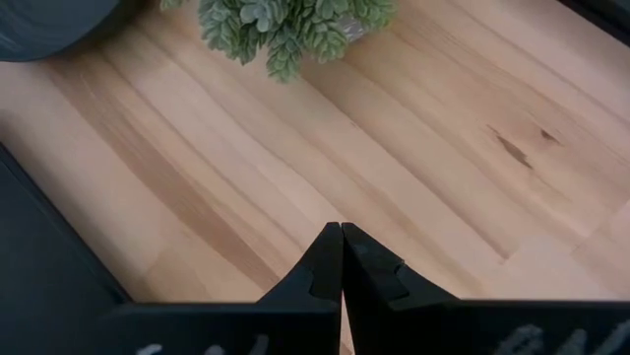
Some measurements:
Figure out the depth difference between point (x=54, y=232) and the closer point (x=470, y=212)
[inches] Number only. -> 2.6
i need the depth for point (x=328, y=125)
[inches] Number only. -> 8.9
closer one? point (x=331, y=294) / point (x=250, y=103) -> point (x=331, y=294)
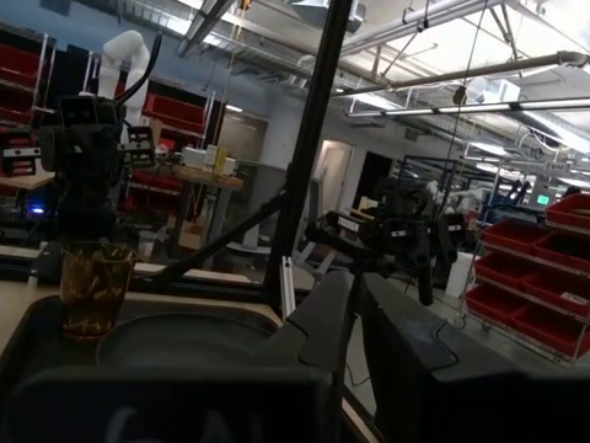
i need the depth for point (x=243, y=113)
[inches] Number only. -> 189.5
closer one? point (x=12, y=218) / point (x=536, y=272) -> point (x=536, y=272)
